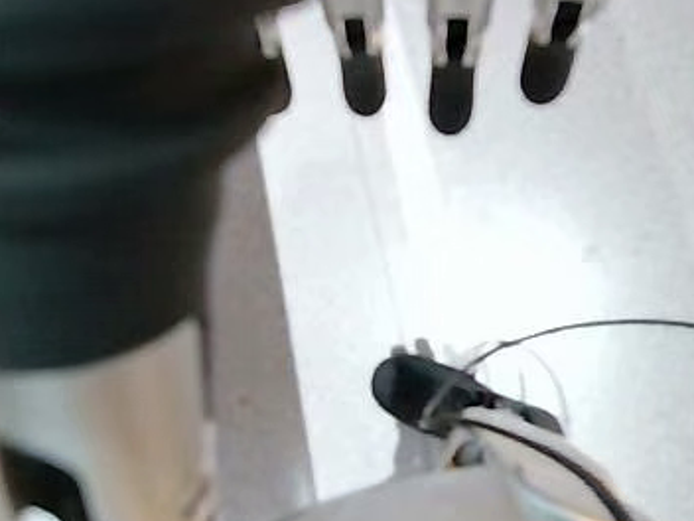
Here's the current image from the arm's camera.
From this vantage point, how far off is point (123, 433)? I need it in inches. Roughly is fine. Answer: The depth is 3 inches.
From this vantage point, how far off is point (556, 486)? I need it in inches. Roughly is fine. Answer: The depth is 11 inches.
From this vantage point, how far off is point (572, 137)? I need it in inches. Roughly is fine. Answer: The depth is 26 inches.
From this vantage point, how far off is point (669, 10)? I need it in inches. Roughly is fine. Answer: The depth is 26 inches.
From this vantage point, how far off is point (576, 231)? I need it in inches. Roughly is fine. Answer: The depth is 25 inches.
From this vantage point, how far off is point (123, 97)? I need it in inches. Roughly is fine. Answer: The depth is 2 inches.
